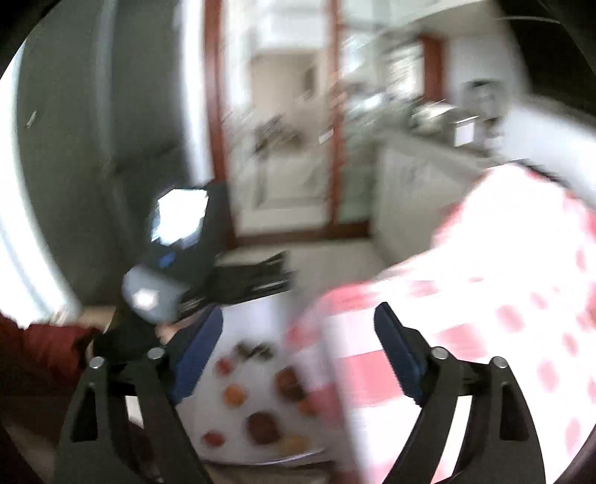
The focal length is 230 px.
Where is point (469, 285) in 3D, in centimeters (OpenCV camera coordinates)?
(25.3, 5.6, 26.9)

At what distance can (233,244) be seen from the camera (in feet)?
5.537

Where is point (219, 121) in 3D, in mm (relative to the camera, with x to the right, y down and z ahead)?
(-493, -785, 1211)

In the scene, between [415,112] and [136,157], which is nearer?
[136,157]

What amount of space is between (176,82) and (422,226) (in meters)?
1.460

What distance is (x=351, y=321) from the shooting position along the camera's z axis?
242 millimetres

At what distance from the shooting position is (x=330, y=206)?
1656 mm

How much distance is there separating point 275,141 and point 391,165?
74.5cm

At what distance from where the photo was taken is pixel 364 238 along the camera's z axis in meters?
1.688

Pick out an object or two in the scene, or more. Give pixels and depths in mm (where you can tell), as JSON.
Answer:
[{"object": "pink-and-white checked cloth", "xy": [484, 298], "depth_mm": 245}, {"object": "red sleeve", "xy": [41, 346]}, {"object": "fruits", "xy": [263, 426], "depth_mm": 307}]

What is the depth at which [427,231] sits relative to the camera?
3.203 feet

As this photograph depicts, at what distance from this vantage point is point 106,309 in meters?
0.691

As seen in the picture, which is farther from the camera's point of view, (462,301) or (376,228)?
(376,228)

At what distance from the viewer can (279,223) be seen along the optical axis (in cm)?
170.0

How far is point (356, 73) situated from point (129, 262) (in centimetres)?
163.7

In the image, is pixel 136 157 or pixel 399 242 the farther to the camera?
pixel 399 242

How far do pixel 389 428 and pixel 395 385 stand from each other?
0.145 feet

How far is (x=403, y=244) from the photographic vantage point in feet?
4.108
